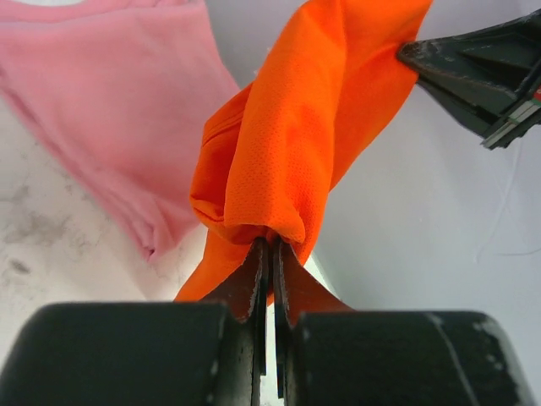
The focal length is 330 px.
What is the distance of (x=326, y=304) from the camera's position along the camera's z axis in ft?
0.254

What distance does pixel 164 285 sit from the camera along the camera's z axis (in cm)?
28.0

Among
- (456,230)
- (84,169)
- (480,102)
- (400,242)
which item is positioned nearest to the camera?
(480,102)

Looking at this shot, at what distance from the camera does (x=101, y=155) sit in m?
0.246

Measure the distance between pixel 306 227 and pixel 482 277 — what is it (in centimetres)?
41.4

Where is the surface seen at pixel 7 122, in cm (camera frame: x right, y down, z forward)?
(-18.0, -5.5, 21.9)

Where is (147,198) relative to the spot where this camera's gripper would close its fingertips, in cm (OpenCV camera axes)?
(-10.1, -2.3, 11.5)

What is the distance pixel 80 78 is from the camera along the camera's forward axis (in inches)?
9.38

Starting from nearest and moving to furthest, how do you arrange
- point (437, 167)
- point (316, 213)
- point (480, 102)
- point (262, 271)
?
point (262, 271), point (316, 213), point (480, 102), point (437, 167)

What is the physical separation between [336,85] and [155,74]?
0.199 metres

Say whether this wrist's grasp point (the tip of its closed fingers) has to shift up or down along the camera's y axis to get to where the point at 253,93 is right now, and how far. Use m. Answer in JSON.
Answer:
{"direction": "up", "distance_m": 0.065}

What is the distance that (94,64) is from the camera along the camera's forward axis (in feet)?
0.810

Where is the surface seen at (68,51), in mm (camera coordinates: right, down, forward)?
(-146, -108, 232)

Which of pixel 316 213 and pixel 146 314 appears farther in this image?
pixel 316 213

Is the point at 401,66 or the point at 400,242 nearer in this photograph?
the point at 401,66

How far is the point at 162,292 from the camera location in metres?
0.278

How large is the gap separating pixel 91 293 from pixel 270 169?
191mm

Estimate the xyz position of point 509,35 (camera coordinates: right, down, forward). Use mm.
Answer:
(154, -111, 215)

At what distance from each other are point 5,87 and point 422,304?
0.552m

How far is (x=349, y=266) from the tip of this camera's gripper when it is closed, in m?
0.405

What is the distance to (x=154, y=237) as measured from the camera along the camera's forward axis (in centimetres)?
26.3

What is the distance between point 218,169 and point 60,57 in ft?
0.549

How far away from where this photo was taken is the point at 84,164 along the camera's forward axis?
237mm

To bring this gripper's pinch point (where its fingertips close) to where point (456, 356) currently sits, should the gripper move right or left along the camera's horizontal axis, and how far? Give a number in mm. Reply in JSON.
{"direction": "right", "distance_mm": 19}

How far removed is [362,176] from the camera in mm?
442

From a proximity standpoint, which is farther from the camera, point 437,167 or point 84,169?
point 437,167

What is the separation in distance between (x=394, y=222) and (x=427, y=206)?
1.93 inches
